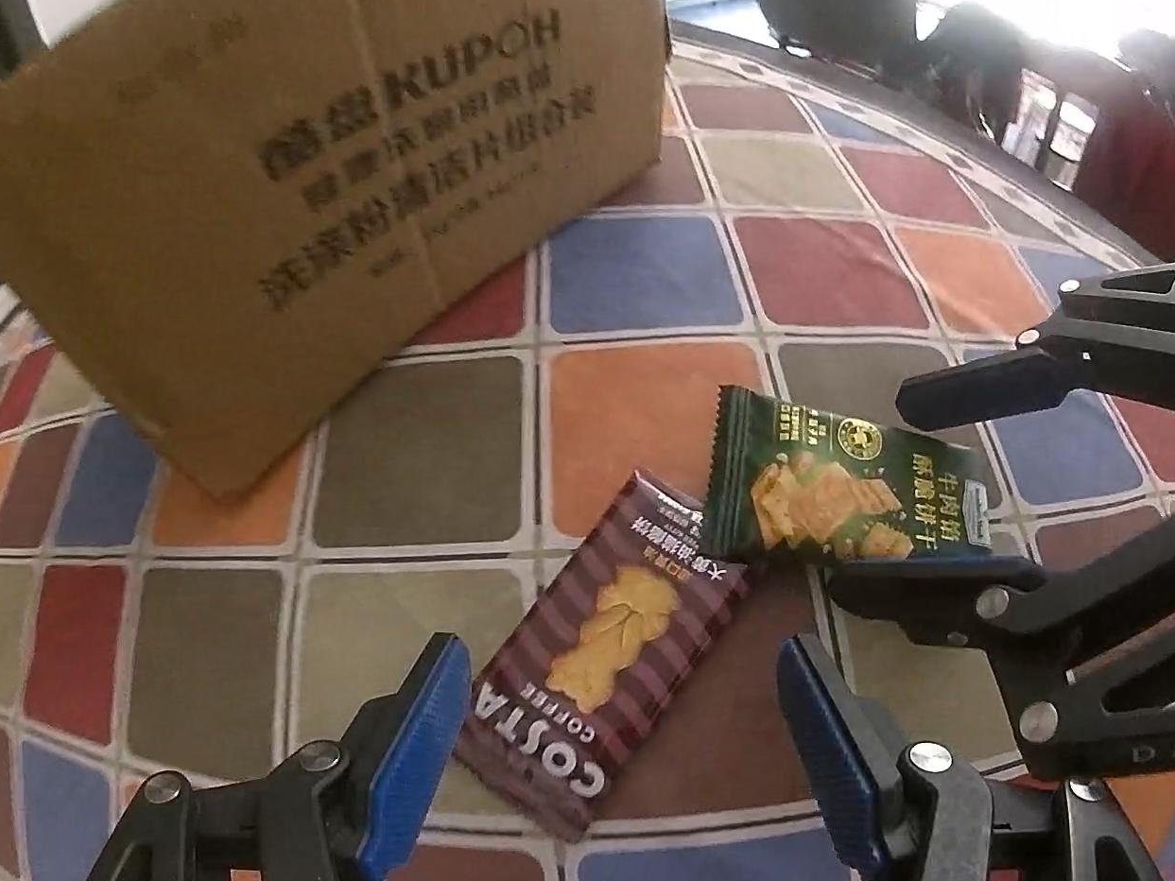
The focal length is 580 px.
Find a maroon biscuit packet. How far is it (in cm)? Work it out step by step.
Location: (596, 660)
Edges: (533, 605), (669, 699)
Apparent size = √((669 - 533)² + (699 - 605)²) = 165 px
Actual size ≈ 4.0 cm
Distance from the camera = focal length · actual size / apparent size = 580 · 4.0 / 165 = 14.1 cm
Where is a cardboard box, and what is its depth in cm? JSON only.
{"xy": [291, 147], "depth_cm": 10.6}
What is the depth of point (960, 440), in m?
0.172
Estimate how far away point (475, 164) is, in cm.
15.8
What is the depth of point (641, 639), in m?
0.137
